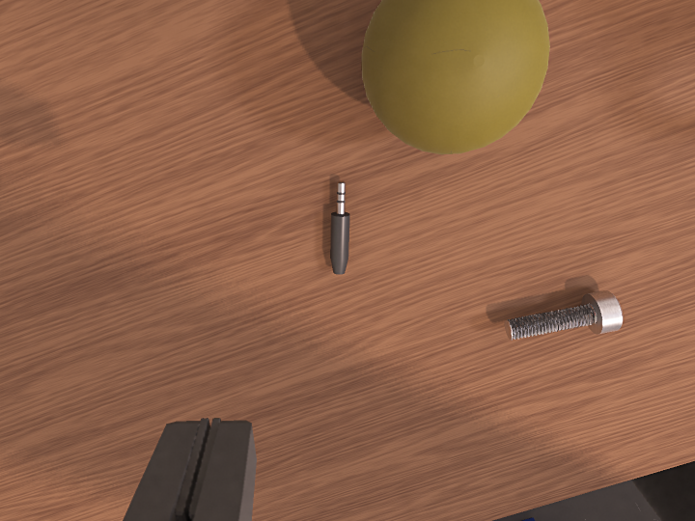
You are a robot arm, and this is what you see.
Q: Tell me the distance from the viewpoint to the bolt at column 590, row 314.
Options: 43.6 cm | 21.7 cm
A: 21.7 cm
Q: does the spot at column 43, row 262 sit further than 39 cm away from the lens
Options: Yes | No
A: No
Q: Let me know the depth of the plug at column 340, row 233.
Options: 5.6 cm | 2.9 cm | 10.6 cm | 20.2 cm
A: 20.2 cm
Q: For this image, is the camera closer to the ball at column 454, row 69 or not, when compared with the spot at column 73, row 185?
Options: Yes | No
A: Yes
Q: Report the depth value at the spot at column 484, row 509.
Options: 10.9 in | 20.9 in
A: 10.9 in
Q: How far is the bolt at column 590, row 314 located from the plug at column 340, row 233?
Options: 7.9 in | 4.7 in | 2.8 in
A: 4.7 in
